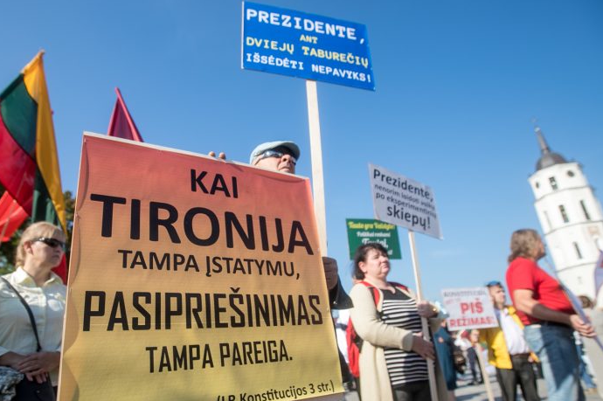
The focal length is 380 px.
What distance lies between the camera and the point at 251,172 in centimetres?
193

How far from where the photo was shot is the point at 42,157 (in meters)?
5.45

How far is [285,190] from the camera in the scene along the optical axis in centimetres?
204

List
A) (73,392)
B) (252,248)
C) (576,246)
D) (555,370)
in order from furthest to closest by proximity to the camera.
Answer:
1. (576,246)
2. (555,370)
3. (252,248)
4. (73,392)

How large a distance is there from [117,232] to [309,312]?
939 mm

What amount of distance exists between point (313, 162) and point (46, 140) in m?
5.03

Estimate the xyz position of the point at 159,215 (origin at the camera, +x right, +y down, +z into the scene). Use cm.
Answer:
(-60, 6, 156)

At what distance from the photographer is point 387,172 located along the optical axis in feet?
13.3

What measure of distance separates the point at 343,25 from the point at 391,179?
1550 mm

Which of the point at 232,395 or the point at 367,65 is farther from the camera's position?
the point at 367,65

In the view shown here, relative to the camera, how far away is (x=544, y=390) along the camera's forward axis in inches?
390

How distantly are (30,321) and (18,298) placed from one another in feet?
0.53

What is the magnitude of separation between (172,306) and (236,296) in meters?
0.28

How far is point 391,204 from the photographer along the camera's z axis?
397 cm

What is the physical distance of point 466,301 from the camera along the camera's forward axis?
15.5 ft

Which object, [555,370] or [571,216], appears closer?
[555,370]

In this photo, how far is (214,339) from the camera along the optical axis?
1.46m

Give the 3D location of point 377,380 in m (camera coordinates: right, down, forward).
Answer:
(0.51, 1.24, 2.65)

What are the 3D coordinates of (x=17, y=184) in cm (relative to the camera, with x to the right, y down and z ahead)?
(-400, -22, 507)

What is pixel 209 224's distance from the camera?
1.69 m

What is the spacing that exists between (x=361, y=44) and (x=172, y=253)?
2.83 m

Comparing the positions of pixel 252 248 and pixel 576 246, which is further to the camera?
pixel 576 246

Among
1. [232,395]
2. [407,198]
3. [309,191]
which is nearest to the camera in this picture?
[232,395]
